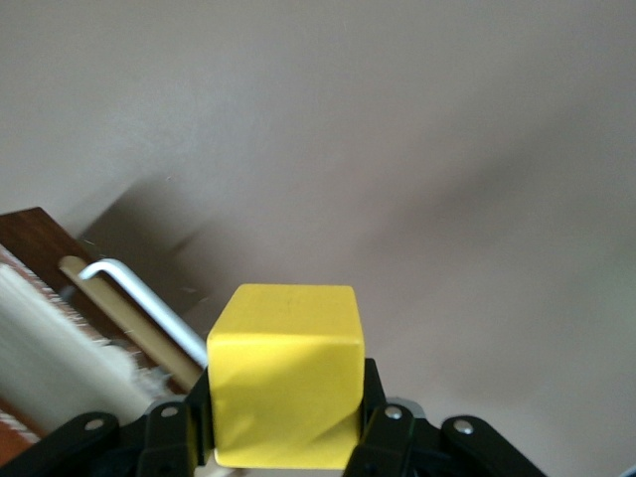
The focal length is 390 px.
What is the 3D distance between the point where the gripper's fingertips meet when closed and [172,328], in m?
0.240

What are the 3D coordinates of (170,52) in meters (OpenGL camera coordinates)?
(-0.175, 0.219, -0.445)

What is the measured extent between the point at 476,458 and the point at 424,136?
16.59 inches

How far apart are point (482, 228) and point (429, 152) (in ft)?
0.397

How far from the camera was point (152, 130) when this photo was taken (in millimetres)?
468

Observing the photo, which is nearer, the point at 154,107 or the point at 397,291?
the point at 154,107

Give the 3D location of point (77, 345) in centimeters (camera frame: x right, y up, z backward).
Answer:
(-25.4, -11.0, -39.7)

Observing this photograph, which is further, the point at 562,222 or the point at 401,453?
the point at 562,222

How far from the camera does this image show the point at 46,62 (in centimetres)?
44.9

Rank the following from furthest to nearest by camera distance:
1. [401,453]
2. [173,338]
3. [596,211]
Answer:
[596,211]
[173,338]
[401,453]

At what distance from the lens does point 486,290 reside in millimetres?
517

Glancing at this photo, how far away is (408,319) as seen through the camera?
52.9 cm

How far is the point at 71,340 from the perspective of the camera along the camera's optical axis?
0.396 metres

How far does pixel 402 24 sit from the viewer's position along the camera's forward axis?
1.423ft

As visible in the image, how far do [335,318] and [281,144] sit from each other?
373mm

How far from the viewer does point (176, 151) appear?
474mm

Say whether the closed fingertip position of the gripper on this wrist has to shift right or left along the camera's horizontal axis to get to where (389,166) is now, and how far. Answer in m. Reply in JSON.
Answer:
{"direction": "right", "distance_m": 0.096}

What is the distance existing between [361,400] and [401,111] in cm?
40.4

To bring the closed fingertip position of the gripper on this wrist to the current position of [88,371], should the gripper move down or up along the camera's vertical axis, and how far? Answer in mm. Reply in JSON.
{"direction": "down", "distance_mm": 76}

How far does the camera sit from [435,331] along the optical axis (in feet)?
1.750

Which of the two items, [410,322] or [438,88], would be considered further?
[410,322]

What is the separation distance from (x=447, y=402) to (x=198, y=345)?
1.272 feet

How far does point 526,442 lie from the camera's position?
58.0 centimetres

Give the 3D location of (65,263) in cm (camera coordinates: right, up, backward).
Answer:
(-23.1, -2.1, -34.5)

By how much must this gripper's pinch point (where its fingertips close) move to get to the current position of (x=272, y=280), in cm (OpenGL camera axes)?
(-5.3, 0.5, -35.3)

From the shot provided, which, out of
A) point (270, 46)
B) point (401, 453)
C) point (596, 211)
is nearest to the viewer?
point (401, 453)

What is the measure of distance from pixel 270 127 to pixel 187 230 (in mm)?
171
